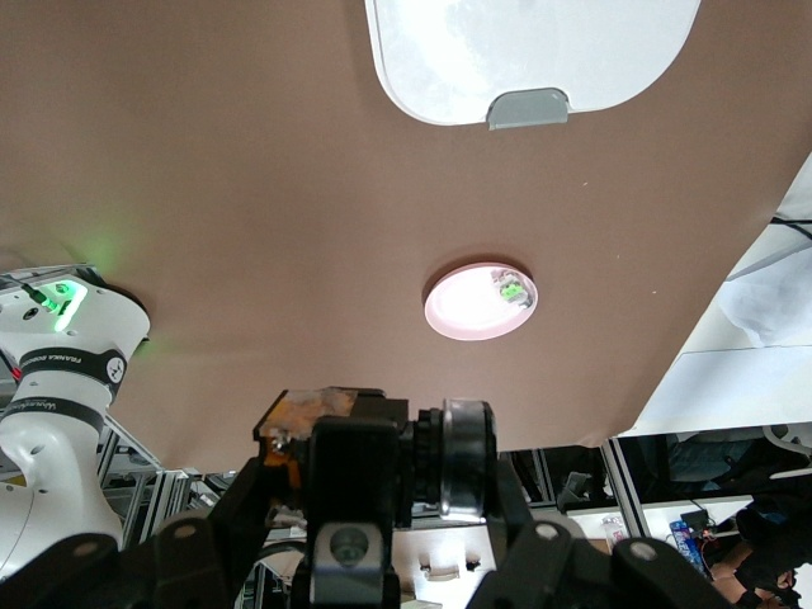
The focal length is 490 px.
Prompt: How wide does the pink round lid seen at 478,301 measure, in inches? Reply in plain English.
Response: Something like 7.1 inches.

